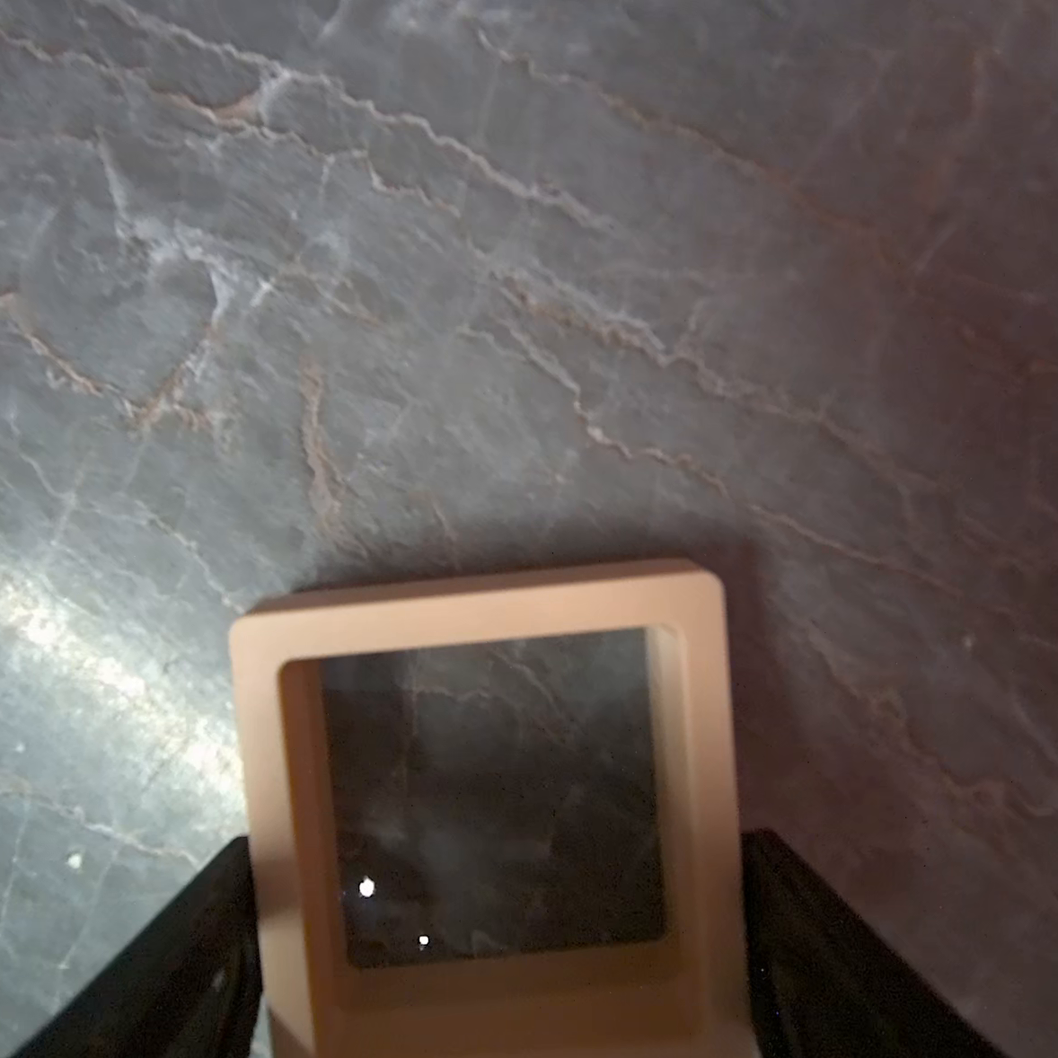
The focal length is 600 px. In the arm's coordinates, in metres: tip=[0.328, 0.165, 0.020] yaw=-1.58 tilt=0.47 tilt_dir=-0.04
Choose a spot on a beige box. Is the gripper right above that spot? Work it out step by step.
Beige box: at (640, 1008)
Spot straight below the gripper: (496, 840)
Error right in the image ≈ 0.022 m
Error up in the image ≈ -0.019 m
Image right, in the arm's axes = (cos(yaw), sin(yaw)) = (cos(-1.58), sin(-1.58)) = (-0.009, -1.000)
Image up, in the arm's axes = (-sin(yaw), cos(yaw)) = (1.000, -0.009)
Move = error right * image right + error up * image up = 0.022 * (-0.009, -1.000) + (-0.019) * (1.000, -0.009) = (-0.019, -0.022) m
Goal = tip + move = (0.328, 0.165) + (-0.019, -0.022) = (0.309, 0.143) m
Distance to move = sqrt((-0.019)^2 + (-0.022)^2) = 0.029 m
Lined up (within 0.02 m)? 0.029 >= 0.02, so no
